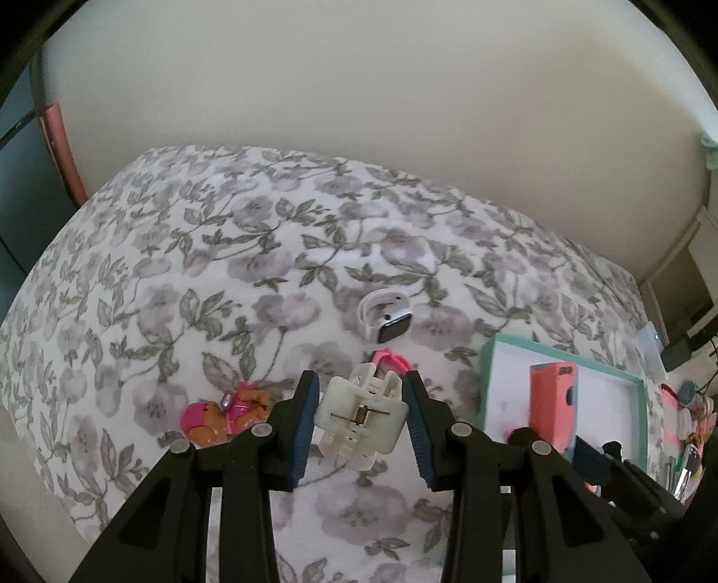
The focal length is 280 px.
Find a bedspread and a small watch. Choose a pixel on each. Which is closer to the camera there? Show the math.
Bedspread: pixel (210, 270), depth ≈ 27.8 cm
Small watch: pixel (395, 320), depth ≈ 23.9 cm
Comparison: 23.9 < 27.8
Closer to the camera: small watch
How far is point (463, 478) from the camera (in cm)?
5.6
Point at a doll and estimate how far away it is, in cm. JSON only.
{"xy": [207, 424], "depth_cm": 17.3}
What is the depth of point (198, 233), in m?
0.320
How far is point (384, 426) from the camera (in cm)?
10.3
